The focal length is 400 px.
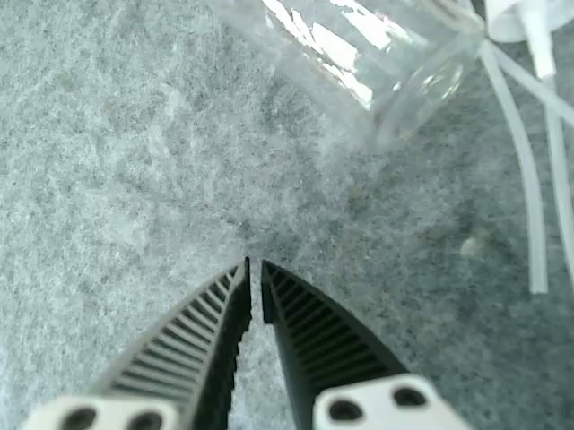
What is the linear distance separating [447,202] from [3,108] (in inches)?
9.12

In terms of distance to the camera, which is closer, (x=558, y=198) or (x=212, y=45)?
(x=558, y=198)

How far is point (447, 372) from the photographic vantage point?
0.133 metres

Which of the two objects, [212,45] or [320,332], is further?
[212,45]

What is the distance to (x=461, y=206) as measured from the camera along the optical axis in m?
0.134

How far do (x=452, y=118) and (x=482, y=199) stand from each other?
0.094ft

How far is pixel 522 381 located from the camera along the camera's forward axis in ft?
0.414

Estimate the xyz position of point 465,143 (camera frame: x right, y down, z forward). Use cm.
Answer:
(5.9, -2.5, 13.4)

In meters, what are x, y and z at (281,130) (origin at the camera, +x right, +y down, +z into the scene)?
(-0.002, -0.034, 0.158)

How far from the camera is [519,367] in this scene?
0.126 m

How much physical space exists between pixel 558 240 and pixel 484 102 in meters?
0.048

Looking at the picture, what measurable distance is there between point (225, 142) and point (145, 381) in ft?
0.338

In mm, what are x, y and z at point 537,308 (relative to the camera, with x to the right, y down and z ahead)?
(77, 28, 125)

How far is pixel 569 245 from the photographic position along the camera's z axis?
12.2 cm

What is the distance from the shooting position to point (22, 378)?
0.201 metres

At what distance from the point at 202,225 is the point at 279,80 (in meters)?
0.066

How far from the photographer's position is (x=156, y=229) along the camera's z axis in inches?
6.92

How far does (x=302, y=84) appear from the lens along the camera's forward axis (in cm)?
15.5

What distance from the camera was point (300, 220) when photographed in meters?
0.153

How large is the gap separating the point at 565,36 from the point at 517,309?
0.084 meters
